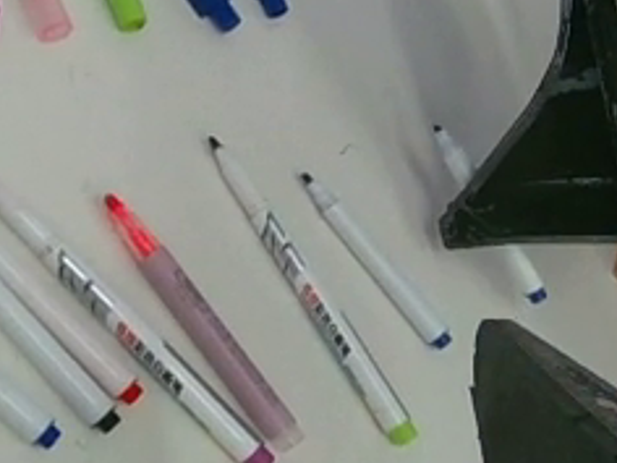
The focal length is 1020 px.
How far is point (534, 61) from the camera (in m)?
0.528
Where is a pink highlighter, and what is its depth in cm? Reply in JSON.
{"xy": [179, 294], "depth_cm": 34.4}
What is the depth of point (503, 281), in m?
0.442
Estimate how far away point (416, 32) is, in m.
0.486
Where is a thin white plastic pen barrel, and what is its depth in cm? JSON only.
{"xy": [16, 320], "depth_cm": 31.1}
